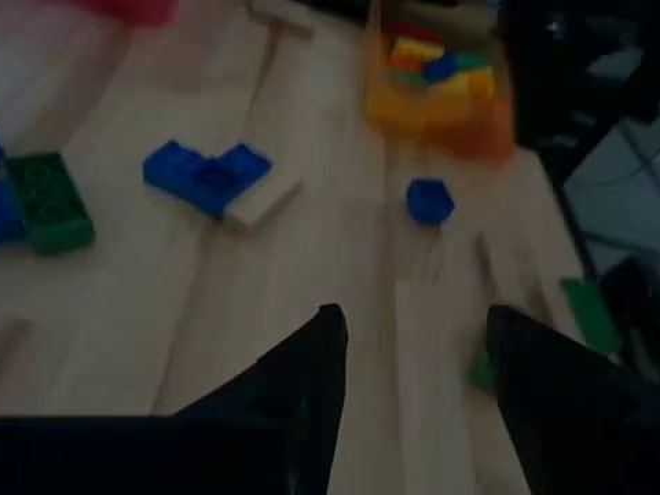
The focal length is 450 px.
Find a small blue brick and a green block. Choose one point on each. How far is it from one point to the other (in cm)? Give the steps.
Small blue brick: pixel (429, 204), depth ≈ 38.0 cm
Green block: pixel (61, 231), depth ≈ 25.5 cm
Offset across the image ≈ 22.8 cm
Depth offset = 38.0 - 25.5 = 12.5 cm
Total distance = sqrt(offset across the image^2 + depth offset^2) = sqrt(22.8^2 + 12.5^2) = 26.0 cm
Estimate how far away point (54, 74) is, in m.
0.358
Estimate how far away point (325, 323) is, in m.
0.092
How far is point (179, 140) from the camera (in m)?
0.359
